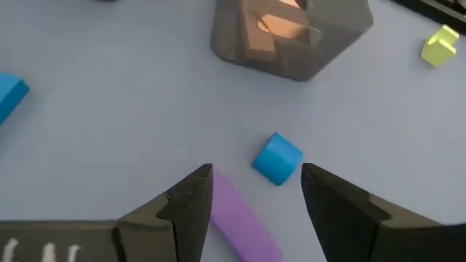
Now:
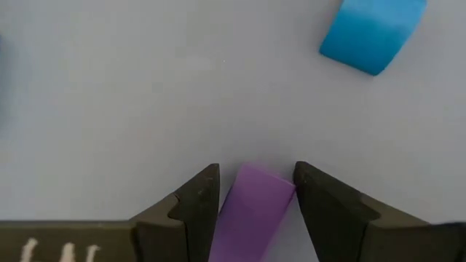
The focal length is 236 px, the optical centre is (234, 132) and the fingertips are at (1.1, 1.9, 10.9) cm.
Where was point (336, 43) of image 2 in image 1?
[261, 163]
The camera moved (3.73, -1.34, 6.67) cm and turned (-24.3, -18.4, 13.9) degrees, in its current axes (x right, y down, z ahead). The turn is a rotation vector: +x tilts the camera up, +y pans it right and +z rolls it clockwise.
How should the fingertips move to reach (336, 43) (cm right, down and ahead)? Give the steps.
Match in image 1: (261, 163)
Lens distortion: small
With the camera's turn undone = (261, 163) rotated by (24.3, 18.4, -13.9) degrees = (342, 40)
Disparity in x = 342 - 336 = 6 px, too small to triangulate
Estimated depth: about 10.1 cm
Right of the camera = (x - centre x) * depth / focal length = (336 - 234) * 10.1 / 236 = 4.4 cm
Down from the camera = (y - centre y) * depth / focal length = (43 - 132) * 10.1 / 236 = -3.8 cm
Offset = (right, down, depth) - fingertips = (4.4, -3.8, 10.1) - (1.1, 1.9, 10.9) = (3.3, -5.7, -0.8) cm
Is that point where the fingertips would close? no
